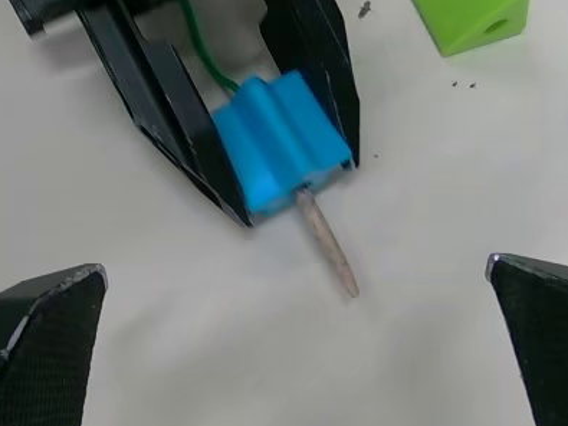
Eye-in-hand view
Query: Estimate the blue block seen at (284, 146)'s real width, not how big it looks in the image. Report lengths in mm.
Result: roughly 29 mm
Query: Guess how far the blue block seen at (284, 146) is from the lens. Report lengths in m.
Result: The camera is 0.147 m from the blue block seen at (284, 146).
